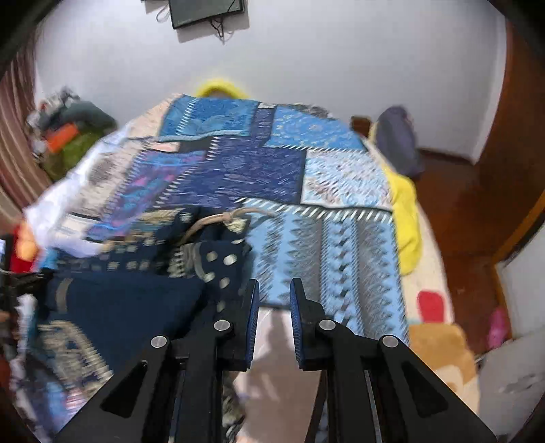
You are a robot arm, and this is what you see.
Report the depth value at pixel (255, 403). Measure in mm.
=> approx. 124 mm
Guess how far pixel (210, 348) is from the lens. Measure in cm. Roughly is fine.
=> approx. 6 cm
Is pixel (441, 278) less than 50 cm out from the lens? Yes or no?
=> yes
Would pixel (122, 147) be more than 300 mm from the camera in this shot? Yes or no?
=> yes
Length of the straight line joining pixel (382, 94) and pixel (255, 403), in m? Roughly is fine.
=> approx. 1.49 m
